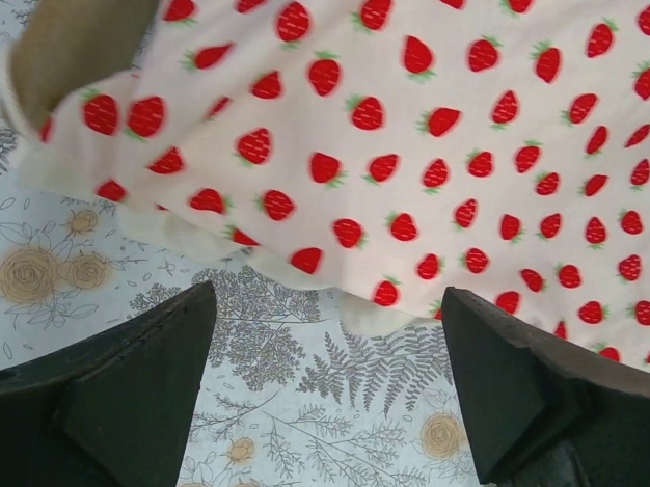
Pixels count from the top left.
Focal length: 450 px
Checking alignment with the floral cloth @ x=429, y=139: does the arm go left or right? right
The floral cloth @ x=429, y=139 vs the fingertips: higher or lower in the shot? higher
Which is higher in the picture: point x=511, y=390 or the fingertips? the fingertips
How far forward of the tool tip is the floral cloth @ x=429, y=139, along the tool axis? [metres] around 0.117 metres
